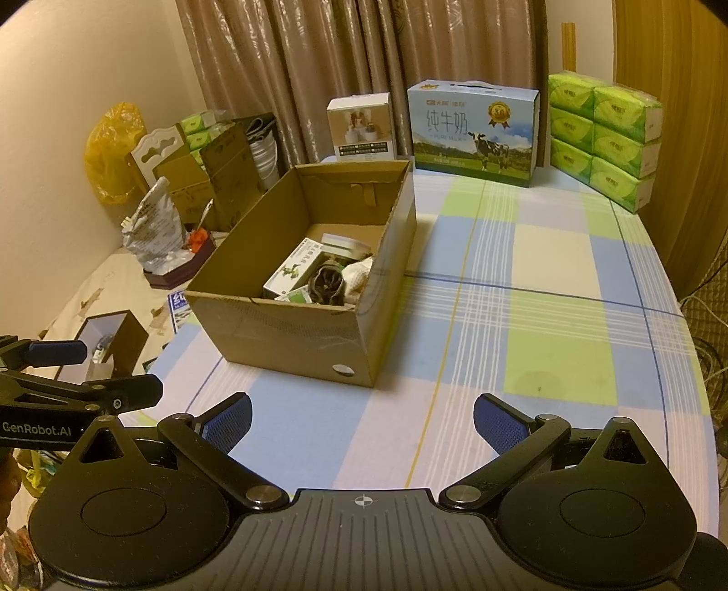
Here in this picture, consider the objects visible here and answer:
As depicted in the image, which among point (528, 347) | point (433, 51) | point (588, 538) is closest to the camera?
point (588, 538)

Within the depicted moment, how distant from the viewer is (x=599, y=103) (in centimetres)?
46.1

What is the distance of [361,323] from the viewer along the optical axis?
1.019ft

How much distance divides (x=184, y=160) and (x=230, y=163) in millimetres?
224

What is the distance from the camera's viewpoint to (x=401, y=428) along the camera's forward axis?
34.4cm

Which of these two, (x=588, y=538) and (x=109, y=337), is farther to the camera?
(x=109, y=337)

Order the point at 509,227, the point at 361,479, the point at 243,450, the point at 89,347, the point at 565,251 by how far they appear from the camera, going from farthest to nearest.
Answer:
the point at 89,347 > the point at 509,227 > the point at 565,251 > the point at 243,450 > the point at 361,479

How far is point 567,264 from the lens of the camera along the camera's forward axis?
0.470 m

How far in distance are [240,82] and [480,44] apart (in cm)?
129.2

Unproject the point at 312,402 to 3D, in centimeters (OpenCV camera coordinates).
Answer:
(-5.7, 10.2, 38.2)

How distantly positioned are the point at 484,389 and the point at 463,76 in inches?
56.08

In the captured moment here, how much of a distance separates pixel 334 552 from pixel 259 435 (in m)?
0.351

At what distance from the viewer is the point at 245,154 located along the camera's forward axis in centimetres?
138.3

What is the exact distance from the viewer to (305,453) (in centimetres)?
33.9

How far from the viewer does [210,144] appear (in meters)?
1.108

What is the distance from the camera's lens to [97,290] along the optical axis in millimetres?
1207

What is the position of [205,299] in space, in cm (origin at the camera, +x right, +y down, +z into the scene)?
(-17.1, -1.6, 34.5)

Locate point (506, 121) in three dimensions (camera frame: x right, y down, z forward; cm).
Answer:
(28.6, -38.5, 55.6)

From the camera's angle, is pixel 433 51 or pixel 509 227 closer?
pixel 509 227

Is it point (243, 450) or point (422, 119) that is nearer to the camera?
point (243, 450)

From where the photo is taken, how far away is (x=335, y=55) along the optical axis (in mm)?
1261

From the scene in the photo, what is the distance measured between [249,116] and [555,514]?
2.118 meters

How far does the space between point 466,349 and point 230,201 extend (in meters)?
1.228
